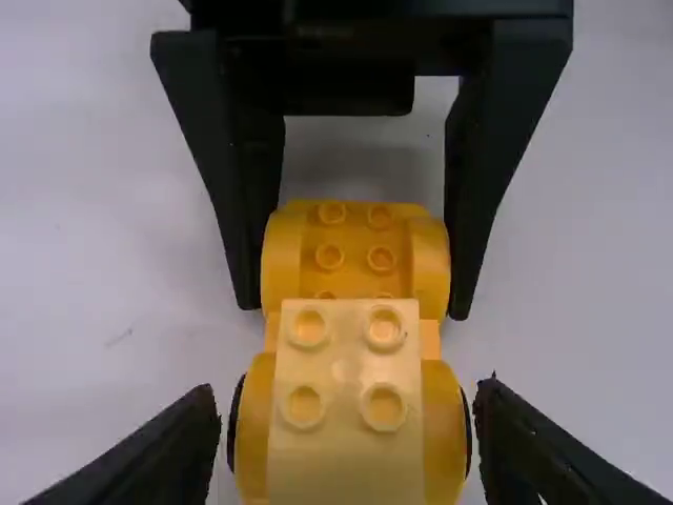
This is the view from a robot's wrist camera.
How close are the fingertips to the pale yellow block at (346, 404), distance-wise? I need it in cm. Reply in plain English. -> The fingertips are 0.4 cm from the pale yellow block at (346, 404).
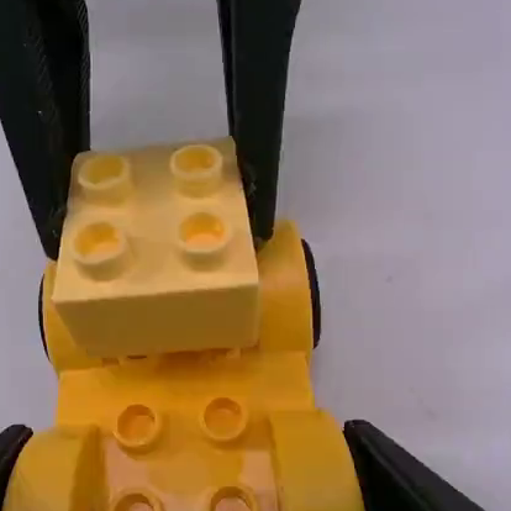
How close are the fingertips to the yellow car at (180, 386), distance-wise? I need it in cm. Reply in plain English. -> The fingertips are 1.3 cm from the yellow car at (180, 386).
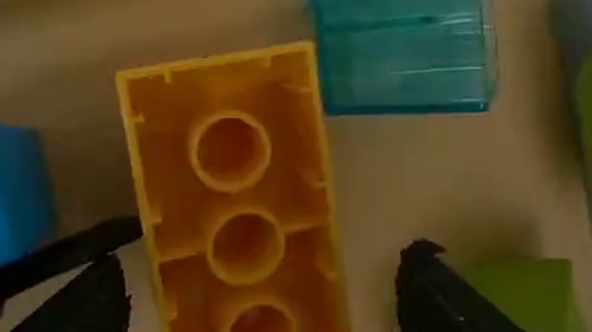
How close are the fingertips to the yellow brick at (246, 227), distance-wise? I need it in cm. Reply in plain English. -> The fingertips are 1.4 cm from the yellow brick at (246, 227).
